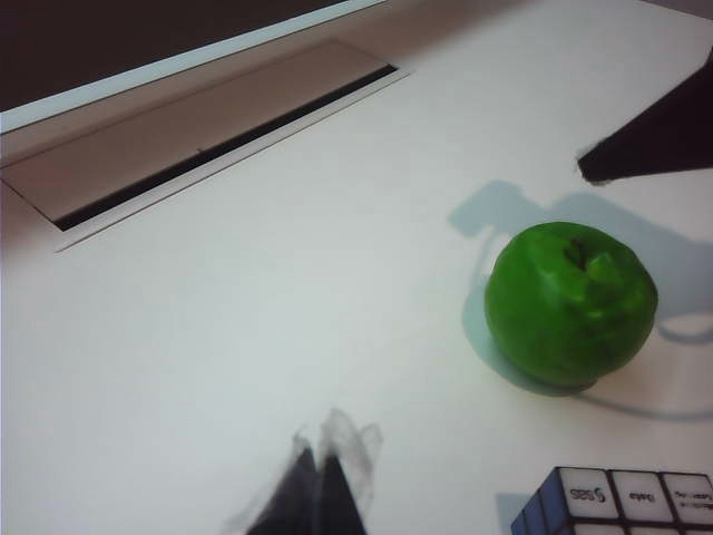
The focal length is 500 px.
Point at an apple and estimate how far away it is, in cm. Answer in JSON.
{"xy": [573, 298], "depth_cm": 22.6}
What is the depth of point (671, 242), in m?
0.369
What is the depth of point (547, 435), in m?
0.251
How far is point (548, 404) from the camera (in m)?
0.264
